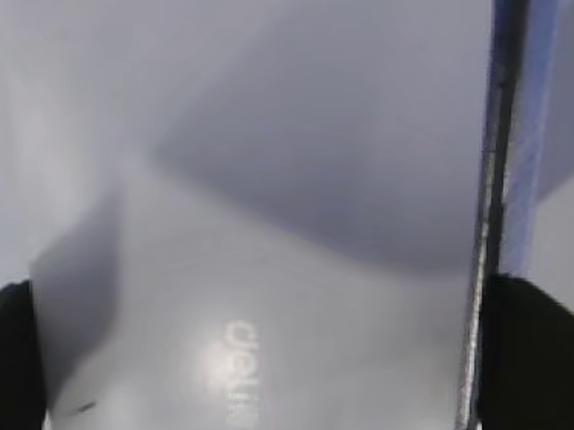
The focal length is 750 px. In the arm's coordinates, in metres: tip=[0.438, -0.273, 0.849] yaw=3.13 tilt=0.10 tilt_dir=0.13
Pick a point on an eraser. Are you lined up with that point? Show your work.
Eraser: at (255, 229)
Where the gripper would land: (258, 326)
Error right in the picture ≈ 0.001 m
Error up in the picture ≈ 0.023 m
Picture right, in the arm's axes = (cos(yaw), sin(yaw)) = (cos(3.13), sin(3.13)) = (-1.000, 0.012)
Picture up, in the arm's axes = (-sin(yaw), cos(yaw)) = (-0.012, -1.000)
Move = error right * picture right + error up * picture up = 0.001 * (-1.000, 0.012) + 0.023 * (-0.012, -1.000) = (-0.001, -0.023) m
Goal = tip + move = (0.438, -0.273) + (-0.001, -0.023) = (0.437, -0.296) m
Distance to move = sqrt((-0.001)^2 + (-0.023)^2) = 0.023 m
Lined up (within 0.02 m)? 0.023 >= 0.02, so no
